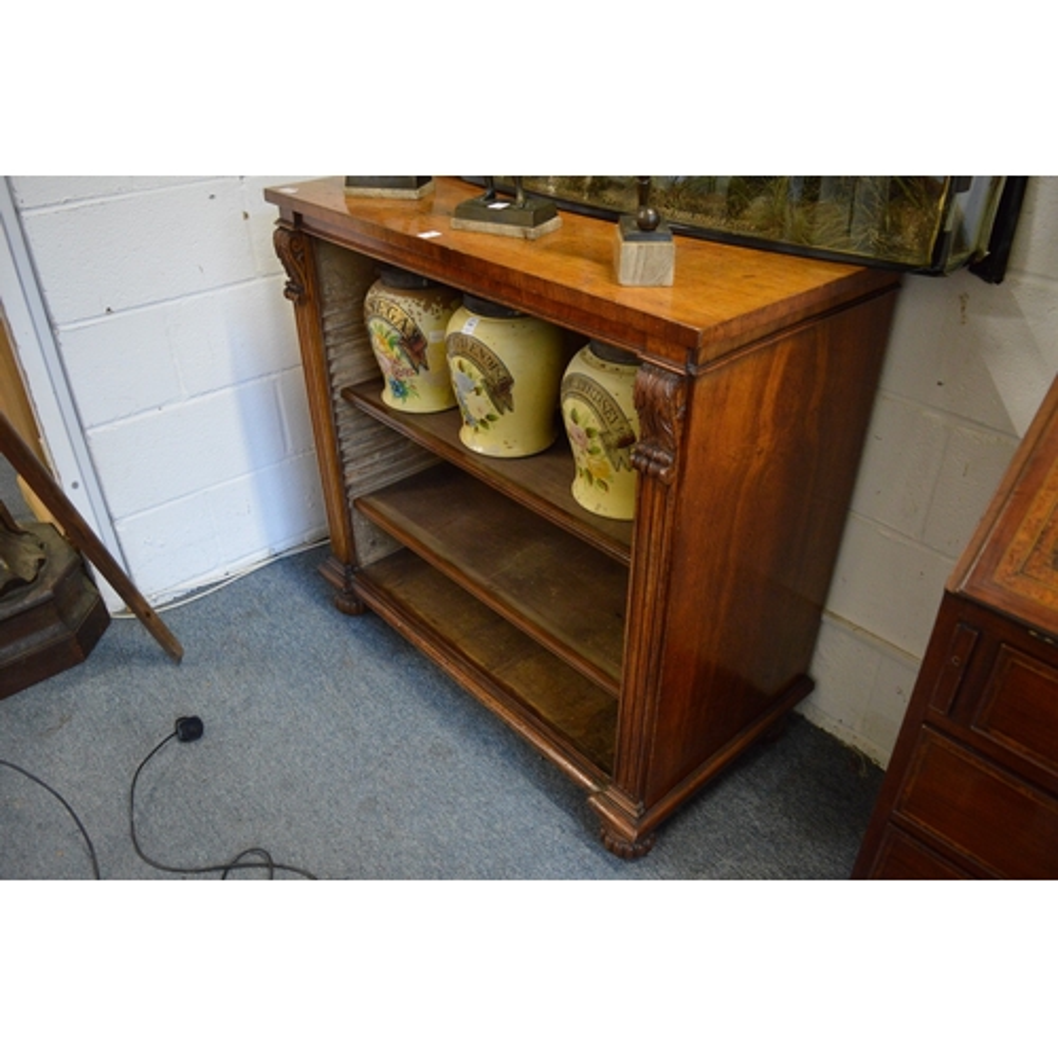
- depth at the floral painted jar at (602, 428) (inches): 89
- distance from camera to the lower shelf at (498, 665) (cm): 276
